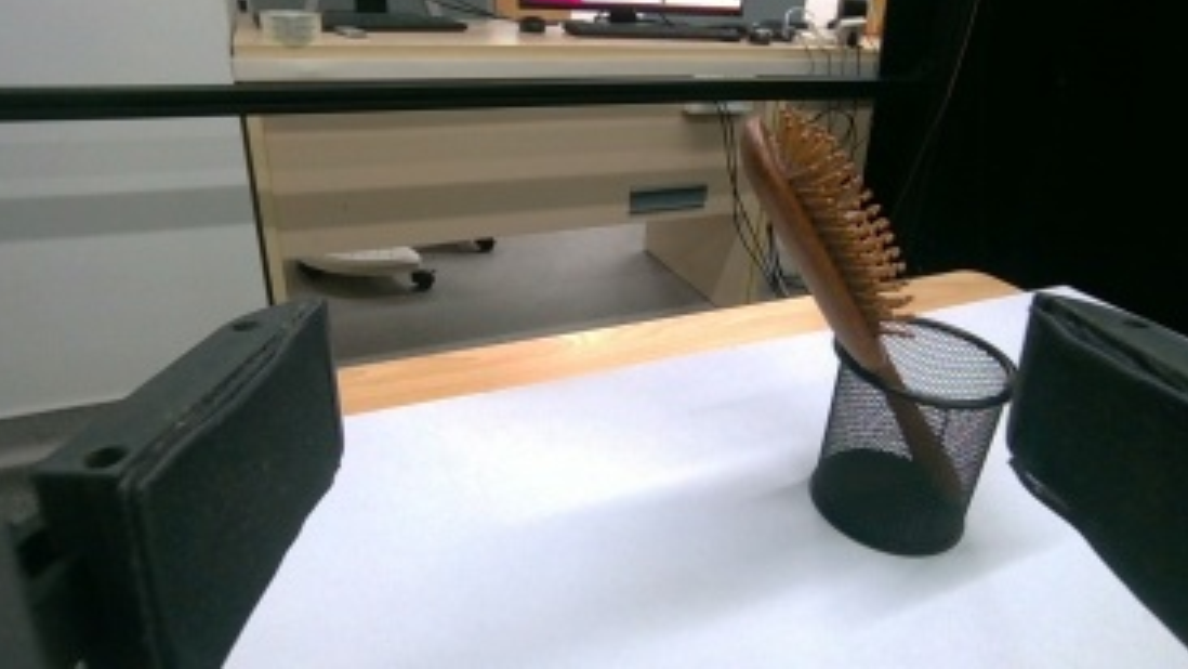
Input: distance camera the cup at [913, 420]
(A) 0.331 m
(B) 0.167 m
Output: A
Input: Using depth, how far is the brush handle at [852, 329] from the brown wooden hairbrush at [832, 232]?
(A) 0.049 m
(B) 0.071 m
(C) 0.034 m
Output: A
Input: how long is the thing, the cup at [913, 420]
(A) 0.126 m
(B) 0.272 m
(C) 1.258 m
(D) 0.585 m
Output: A
